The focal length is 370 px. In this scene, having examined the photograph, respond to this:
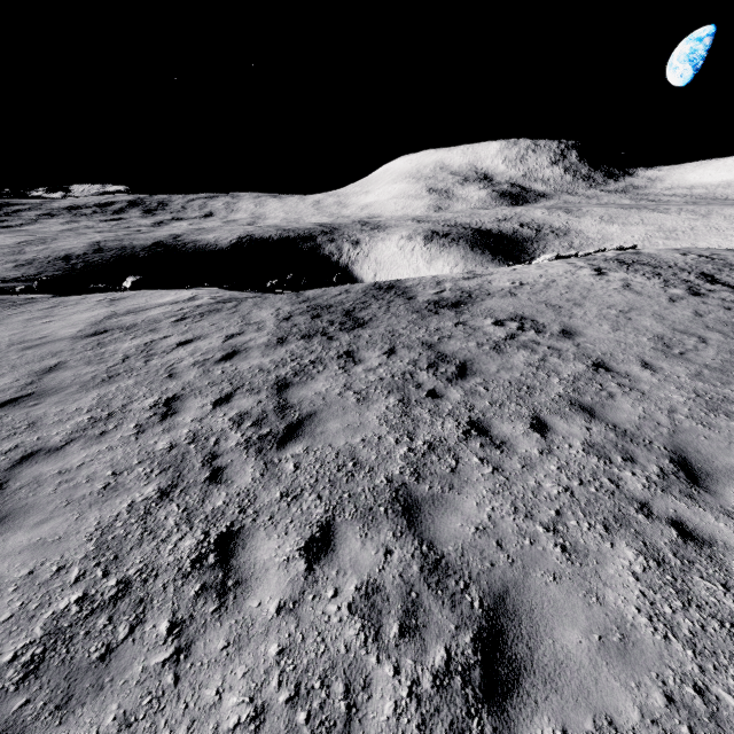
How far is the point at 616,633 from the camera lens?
3.16 m

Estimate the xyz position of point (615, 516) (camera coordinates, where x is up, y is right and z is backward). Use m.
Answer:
(-1.78, 2.95, -4.36)

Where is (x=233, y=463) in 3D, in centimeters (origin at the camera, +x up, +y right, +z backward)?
(-143, -197, -542)

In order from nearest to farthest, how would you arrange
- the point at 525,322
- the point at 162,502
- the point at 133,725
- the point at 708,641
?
1. the point at 133,725
2. the point at 708,641
3. the point at 162,502
4. the point at 525,322

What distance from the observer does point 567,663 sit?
295 centimetres

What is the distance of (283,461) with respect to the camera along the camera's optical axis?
17.8 feet

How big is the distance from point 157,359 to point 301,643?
815cm

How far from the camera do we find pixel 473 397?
7086 mm

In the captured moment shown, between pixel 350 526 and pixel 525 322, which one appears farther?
pixel 525 322

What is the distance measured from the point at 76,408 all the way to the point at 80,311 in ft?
30.4

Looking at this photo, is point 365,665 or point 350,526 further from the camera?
point 350,526

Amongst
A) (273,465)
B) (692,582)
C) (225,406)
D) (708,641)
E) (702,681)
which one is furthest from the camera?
(225,406)

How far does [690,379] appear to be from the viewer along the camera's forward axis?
7594 mm

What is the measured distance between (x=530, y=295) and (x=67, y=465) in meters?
14.8

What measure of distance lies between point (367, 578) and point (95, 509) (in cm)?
358

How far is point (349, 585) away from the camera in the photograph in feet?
11.9

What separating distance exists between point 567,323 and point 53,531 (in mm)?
12286

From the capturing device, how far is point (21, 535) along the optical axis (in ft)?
14.0

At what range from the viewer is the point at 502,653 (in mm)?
3041

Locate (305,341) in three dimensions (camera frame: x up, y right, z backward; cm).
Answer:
(72, -171, -1023)

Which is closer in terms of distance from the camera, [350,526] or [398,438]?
[350,526]

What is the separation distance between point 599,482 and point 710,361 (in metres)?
6.07

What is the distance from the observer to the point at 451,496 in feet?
15.5
